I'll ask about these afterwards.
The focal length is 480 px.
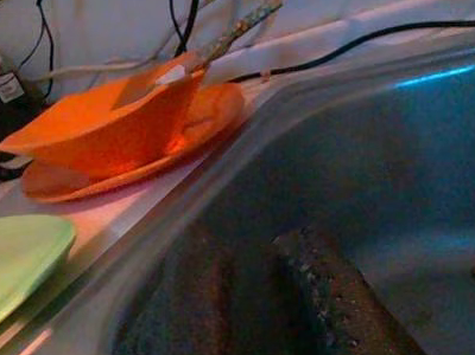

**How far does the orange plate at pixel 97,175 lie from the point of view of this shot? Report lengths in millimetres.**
In this image, the depth of the orange plate at pixel 97,175 is roughly 384 millimeters.

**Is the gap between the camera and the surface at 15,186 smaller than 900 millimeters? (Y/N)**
Y

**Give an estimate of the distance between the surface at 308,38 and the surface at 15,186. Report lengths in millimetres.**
The distance from the surface at 308,38 to the surface at 15,186 is 344 millimeters.

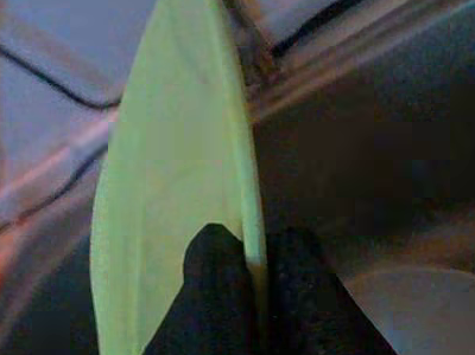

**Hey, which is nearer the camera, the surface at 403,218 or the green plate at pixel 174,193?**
Looking at the surface at 403,218 and the green plate at pixel 174,193, what sits nearer the lens is the green plate at pixel 174,193.

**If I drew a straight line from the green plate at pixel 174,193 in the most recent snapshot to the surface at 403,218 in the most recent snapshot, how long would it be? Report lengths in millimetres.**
The direct distance between the green plate at pixel 174,193 in the most recent snapshot and the surface at 403,218 in the most recent snapshot works out to 266 millimeters.

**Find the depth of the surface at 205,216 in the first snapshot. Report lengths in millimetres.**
The estimated depth of the surface at 205,216 in the first snapshot from the camera is 299 millimeters.

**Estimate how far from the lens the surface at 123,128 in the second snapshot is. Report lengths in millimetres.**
The surface at 123,128 in the second snapshot sits 224 millimeters from the camera.

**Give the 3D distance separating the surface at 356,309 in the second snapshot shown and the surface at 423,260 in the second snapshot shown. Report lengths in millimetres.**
Measured in 3D, the distance from the surface at 356,309 in the second snapshot shown to the surface at 423,260 in the second snapshot shown is 355 millimeters.

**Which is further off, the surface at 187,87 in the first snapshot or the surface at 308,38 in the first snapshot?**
As for the surface at 187,87 in the first snapshot and the surface at 308,38 in the first snapshot, the farther away is the surface at 308,38 in the first snapshot.

